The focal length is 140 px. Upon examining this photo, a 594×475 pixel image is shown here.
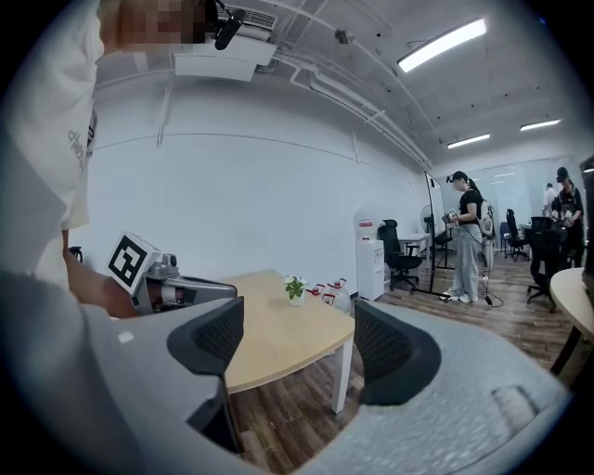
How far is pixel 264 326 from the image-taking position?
18.26 inches

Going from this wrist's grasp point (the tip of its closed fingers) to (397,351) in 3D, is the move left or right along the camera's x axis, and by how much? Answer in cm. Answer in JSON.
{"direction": "right", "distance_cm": 5.2}

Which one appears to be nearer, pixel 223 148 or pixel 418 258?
pixel 223 148

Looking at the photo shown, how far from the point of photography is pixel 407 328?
0.045m

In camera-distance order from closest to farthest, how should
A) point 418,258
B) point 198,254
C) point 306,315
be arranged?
point 306,315 < point 198,254 < point 418,258

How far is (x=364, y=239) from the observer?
1.799m

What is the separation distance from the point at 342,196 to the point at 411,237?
5.583 ft

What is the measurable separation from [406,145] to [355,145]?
150.3cm

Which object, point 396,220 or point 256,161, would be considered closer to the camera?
point 256,161

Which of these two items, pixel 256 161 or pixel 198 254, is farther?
pixel 256 161

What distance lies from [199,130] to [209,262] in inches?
48.87

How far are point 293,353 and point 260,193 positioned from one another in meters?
1.246

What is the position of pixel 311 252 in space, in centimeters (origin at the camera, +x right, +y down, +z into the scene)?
(15.7, 18.9, 153.0)

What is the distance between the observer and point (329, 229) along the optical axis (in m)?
1.660

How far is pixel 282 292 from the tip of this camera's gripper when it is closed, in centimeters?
71.0

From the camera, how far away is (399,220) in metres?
2.588

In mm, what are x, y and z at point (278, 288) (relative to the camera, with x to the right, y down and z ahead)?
(-110, 323, 818)

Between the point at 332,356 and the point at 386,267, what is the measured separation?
4.945 ft

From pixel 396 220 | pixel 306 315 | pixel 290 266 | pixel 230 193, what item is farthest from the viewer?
pixel 396 220

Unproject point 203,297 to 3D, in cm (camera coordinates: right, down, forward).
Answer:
(-12.9, 8.6, 16.5)

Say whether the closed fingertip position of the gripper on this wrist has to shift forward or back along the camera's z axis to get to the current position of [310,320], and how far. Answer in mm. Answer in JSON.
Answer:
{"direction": "forward", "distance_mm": 375}

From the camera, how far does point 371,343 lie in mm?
63

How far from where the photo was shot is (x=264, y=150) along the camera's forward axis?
1.294 metres

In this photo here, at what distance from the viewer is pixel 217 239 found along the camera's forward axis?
43.26 inches

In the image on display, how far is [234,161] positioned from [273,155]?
408mm

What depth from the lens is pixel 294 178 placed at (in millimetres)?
1449

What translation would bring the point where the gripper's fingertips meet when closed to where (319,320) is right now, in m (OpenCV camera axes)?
(0.091, 0.263, 0.368)
